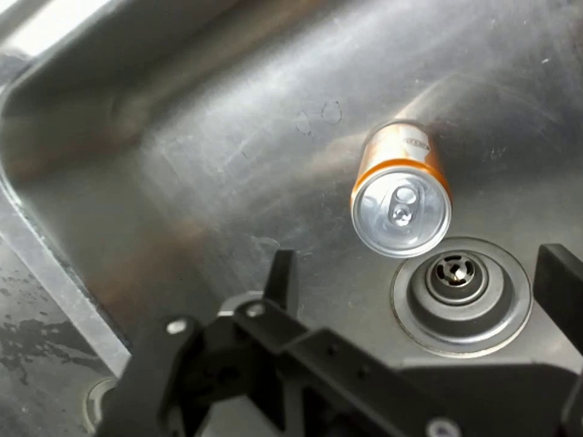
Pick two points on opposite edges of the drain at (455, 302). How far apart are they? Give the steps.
True span ~ 10.4 cm
Edges: (405, 329), (522, 268)
Span in pixels = sqrt((522 - 405)**2 + (329 - 268)**2) = 132 px
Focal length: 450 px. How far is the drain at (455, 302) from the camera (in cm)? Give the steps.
Depth = focal length * true span / span in pixels = 450 * 10.4 / 132 = 35.5 cm
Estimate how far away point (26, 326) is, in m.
0.442
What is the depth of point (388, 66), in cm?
30.4
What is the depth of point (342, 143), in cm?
32.7
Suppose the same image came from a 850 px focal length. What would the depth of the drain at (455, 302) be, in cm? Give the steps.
Depth = focal length * true span / span in pixels = 850 * 10.4 / 132 = 67.0 cm
